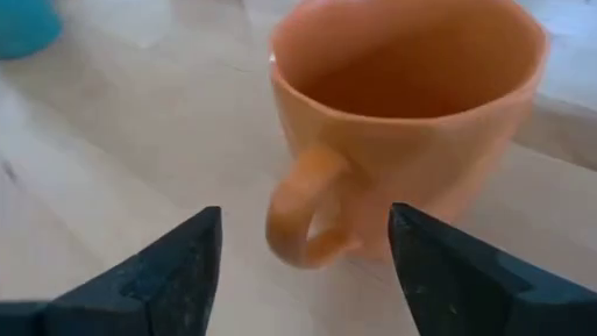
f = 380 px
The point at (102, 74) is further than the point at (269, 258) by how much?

129 millimetres

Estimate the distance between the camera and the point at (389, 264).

178 millimetres

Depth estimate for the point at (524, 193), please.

197 millimetres

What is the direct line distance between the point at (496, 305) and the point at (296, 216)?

53 millimetres

